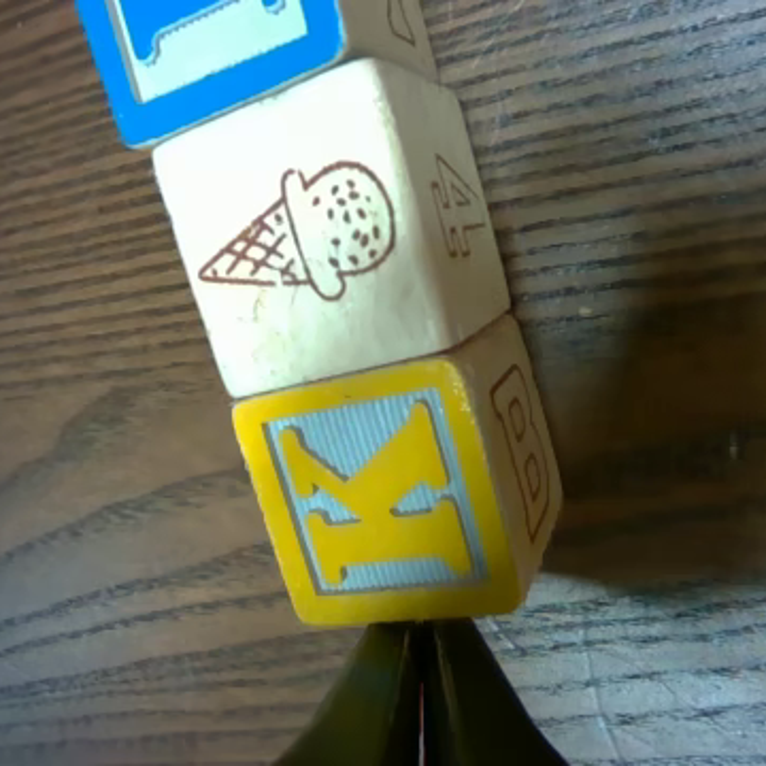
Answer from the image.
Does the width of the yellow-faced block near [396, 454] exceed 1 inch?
yes
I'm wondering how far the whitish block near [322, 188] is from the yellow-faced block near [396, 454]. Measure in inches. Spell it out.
one inch
